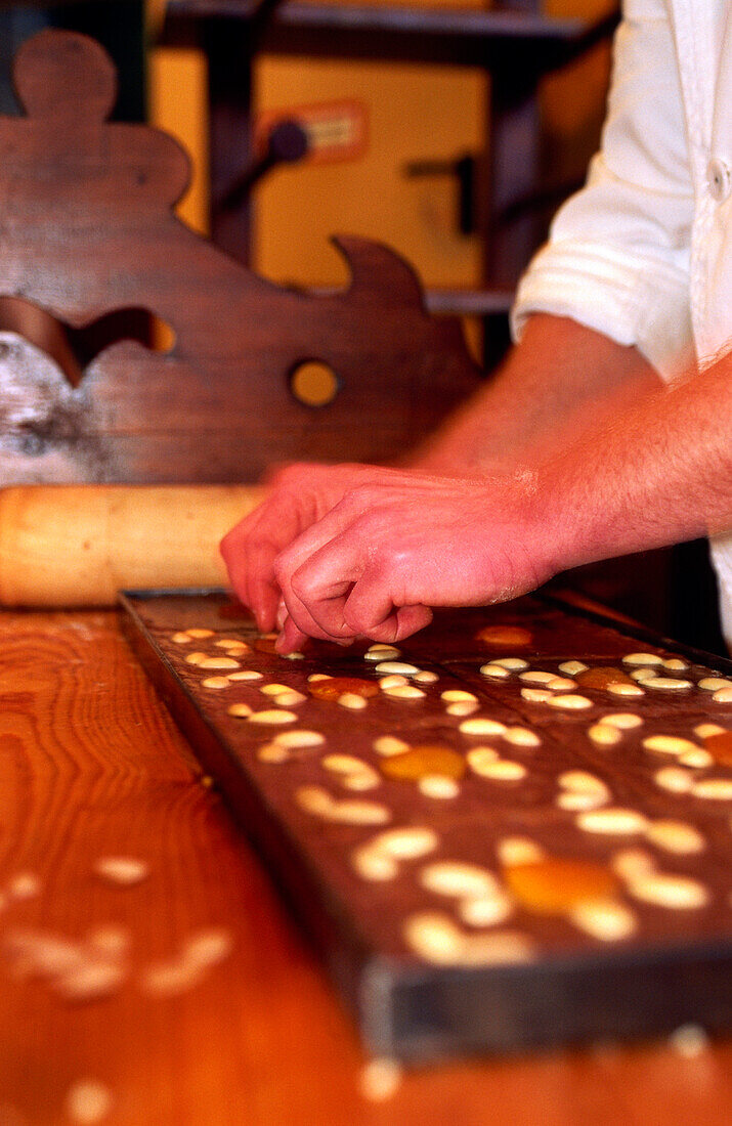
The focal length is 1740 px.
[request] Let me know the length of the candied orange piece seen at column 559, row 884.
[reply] 1.3 inches
